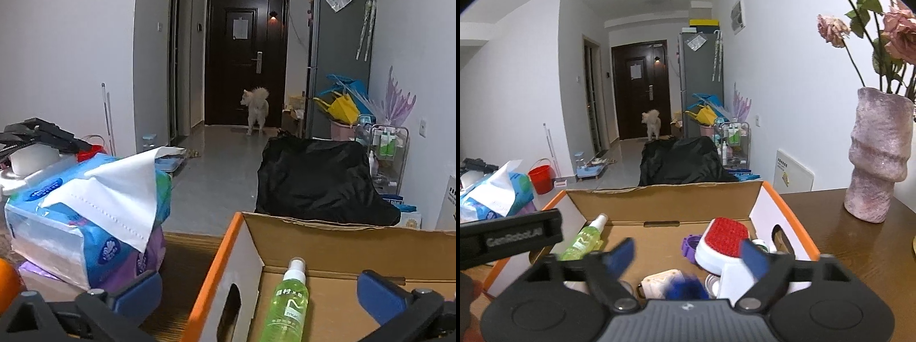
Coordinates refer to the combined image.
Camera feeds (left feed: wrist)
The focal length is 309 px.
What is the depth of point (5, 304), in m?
0.206
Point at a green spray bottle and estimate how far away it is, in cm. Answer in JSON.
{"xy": [286, 310], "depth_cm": 23.8}
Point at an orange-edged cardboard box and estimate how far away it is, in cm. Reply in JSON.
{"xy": [217, 264], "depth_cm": 22.4}
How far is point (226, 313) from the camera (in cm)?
21.4
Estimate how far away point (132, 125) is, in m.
2.360
